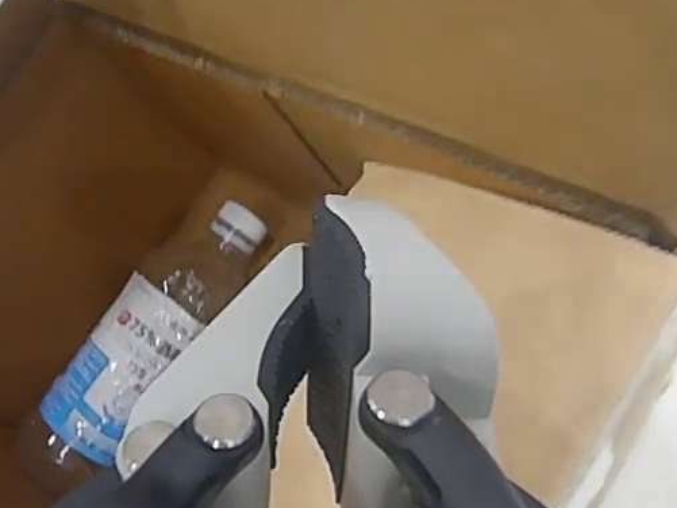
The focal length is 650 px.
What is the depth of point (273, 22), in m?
0.21
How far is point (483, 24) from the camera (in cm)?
15.1
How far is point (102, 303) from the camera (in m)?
0.43
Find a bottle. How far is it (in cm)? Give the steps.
Location: (70, 435)
Opposite edges: (39, 481), (243, 207)
Span in the image = √((243 - 39)² + (481 - 207)²) = 342 px
Actual span ≈ 18.4 cm
Depth = focal length · actual span / span in the image = 650 · 18.4 / 342 = 35.0 cm
